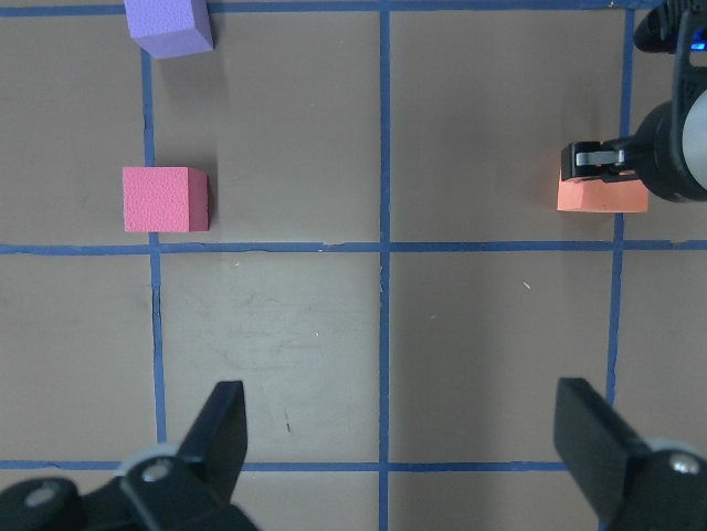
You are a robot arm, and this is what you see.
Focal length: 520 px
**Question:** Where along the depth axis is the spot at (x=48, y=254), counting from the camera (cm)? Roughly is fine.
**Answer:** approximately 54 centimeters

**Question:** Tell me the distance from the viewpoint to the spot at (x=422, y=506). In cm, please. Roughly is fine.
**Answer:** approximately 56 centimeters

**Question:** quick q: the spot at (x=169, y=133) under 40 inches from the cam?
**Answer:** yes

